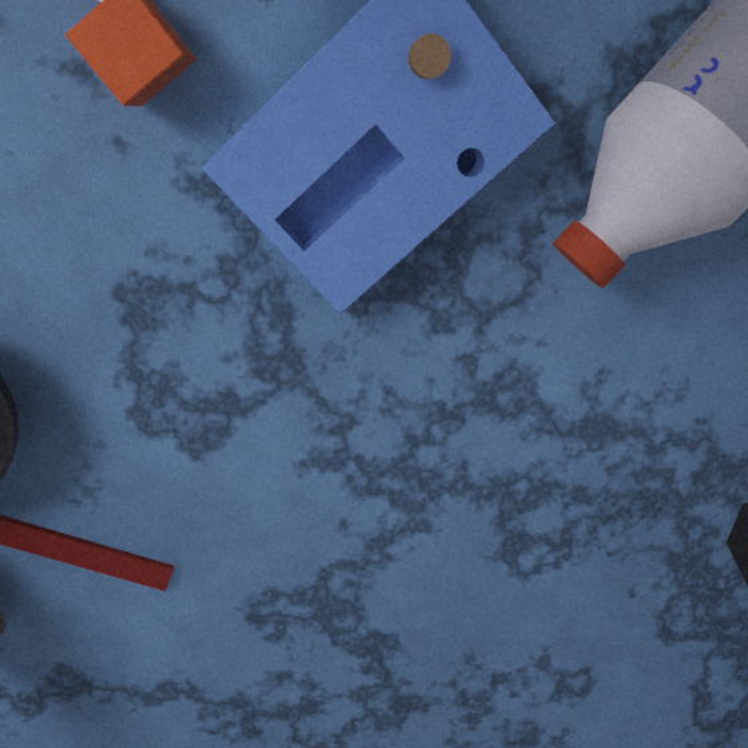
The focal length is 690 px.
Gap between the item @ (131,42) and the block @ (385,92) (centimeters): 3.3 cm
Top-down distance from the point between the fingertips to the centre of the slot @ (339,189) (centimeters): 2.3 cm
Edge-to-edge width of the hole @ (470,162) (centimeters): 1.2 cm
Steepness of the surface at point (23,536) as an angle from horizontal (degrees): 0°
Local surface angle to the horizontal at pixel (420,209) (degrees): 0°
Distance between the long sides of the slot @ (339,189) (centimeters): 1.9 cm
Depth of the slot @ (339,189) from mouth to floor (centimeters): 1.7 cm
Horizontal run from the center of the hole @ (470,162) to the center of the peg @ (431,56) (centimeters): 4.5 cm
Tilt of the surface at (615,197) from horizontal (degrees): 57°
